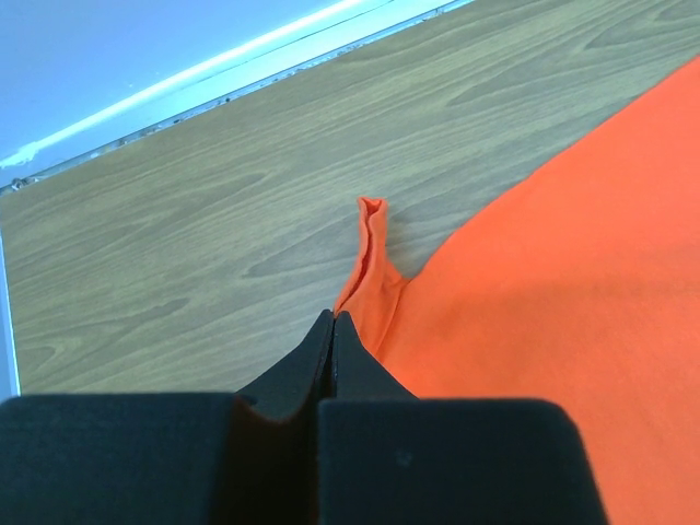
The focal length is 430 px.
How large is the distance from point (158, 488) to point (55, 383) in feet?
1.356

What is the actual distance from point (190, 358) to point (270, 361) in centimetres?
6.7

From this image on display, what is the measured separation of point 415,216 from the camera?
0.304 metres

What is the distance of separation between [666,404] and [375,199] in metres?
0.222

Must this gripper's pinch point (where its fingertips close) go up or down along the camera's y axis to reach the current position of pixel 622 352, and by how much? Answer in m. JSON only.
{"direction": "down", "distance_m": 0.036}

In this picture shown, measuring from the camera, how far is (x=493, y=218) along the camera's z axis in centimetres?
28.8

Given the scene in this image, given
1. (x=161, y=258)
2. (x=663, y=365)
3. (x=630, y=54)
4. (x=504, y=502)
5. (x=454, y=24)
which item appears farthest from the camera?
(x=161, y=258)

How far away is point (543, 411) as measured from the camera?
33 millimetres

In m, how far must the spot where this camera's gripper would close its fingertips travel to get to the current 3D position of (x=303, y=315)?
0.169

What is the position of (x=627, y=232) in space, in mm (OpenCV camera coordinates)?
(175, -23, 270)

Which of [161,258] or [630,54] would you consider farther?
[161,258]

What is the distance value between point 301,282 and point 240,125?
140 mm

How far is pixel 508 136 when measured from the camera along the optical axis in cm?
29.5

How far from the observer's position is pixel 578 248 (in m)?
0.276

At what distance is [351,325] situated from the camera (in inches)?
5.02

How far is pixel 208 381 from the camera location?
326mm

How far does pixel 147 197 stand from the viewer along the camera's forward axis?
0.358 meters

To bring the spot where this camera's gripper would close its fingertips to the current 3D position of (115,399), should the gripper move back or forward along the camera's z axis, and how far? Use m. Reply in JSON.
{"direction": "back", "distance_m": 0.115}

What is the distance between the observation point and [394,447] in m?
0.031

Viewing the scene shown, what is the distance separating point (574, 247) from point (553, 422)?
0.907ft

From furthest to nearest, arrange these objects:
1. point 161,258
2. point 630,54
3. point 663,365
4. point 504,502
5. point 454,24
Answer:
1. point 161,258
2. point 454,24
3. point 630,54
4. point 663,365
5. point 504,502

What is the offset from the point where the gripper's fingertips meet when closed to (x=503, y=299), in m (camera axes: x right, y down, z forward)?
(0.105, 0.004, 0.132)

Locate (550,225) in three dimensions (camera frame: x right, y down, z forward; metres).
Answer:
(0.130, -0.028, 0.281)

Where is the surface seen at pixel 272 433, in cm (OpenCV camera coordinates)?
(-0.8, 1.7, 4.4)

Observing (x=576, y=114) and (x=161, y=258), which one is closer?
(x=576, y=114)

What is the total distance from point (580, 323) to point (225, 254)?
0.841 feet

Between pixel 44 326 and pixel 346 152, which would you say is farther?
pixel 44 326
